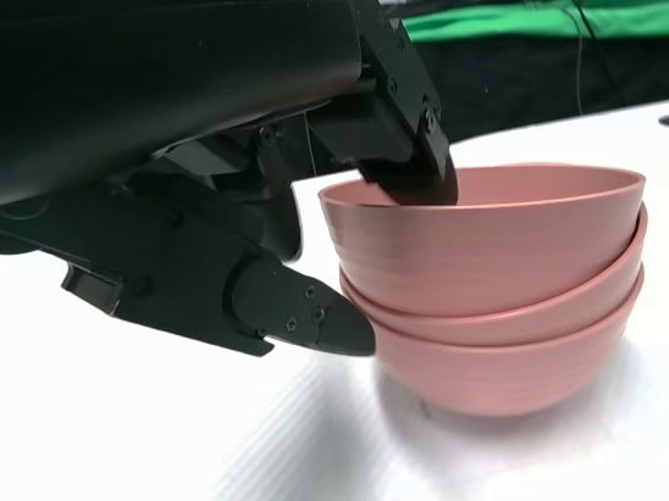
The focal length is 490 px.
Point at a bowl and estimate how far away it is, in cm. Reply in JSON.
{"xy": [530, 232], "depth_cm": 12.6}
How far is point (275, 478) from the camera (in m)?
0.180
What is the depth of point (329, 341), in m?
0.127
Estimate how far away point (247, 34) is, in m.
0.071
